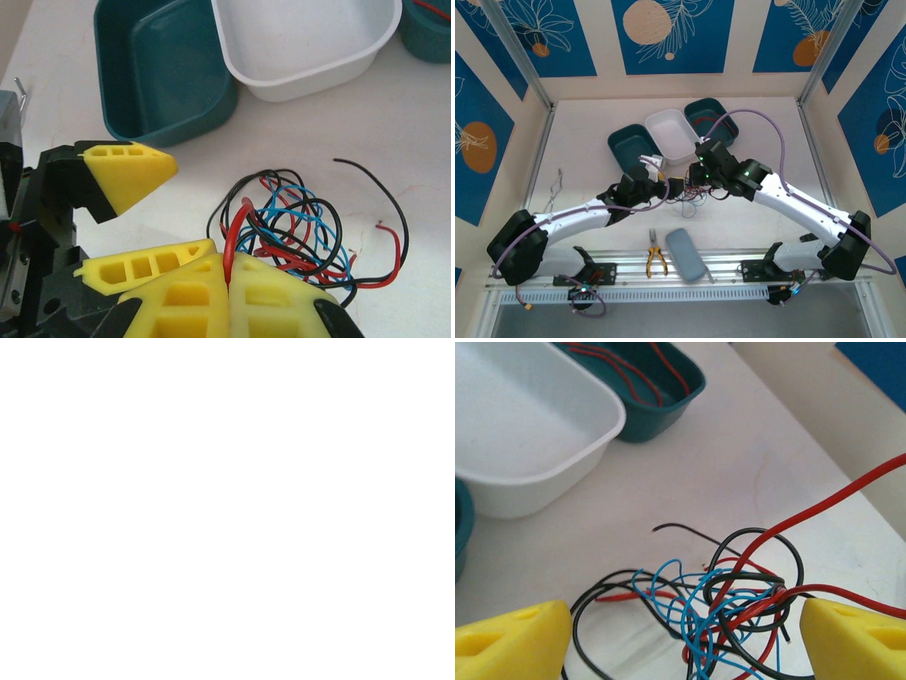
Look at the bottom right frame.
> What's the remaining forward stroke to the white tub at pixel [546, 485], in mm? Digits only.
115
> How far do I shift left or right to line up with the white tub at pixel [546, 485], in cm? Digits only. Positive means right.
-9.8
